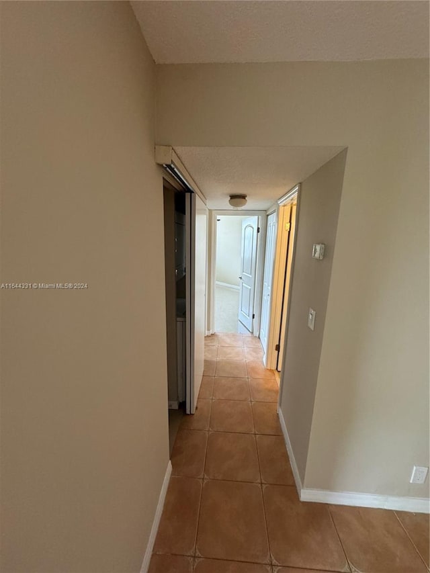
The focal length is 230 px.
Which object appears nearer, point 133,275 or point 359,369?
point 133,275

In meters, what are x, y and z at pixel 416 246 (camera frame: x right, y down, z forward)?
(1.02, -0.20, 1.18)

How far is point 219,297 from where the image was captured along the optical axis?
6883 millimetres

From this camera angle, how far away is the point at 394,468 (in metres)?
1.45

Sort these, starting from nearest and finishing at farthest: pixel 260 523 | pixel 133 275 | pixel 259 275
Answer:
pixel 133 275
pixel 260 523
pixel 259 275

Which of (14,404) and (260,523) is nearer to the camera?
(14,404)

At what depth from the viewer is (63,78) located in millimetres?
525

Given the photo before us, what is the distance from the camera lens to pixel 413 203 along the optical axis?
1.13 meters

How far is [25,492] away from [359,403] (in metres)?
1.56

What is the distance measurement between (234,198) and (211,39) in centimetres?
149

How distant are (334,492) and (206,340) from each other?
249 cm

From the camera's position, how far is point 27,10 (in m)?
0.44

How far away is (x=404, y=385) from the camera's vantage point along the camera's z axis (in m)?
1.33

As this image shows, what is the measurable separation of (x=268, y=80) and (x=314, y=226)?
0.82m

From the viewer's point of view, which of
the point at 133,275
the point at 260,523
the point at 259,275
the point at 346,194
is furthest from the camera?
the point at 259,275

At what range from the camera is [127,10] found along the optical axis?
793 millimetres

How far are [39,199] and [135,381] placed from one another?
31.4 inches

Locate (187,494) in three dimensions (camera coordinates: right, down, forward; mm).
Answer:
(-181, 1378, 1541)

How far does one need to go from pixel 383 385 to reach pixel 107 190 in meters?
1.70

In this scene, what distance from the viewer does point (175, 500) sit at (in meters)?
1.50

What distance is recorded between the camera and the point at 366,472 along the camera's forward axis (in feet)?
4.82

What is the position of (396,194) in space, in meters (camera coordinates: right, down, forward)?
(0.88, -0.45, 1.13)

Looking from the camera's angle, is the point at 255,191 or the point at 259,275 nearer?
the point at 255,191
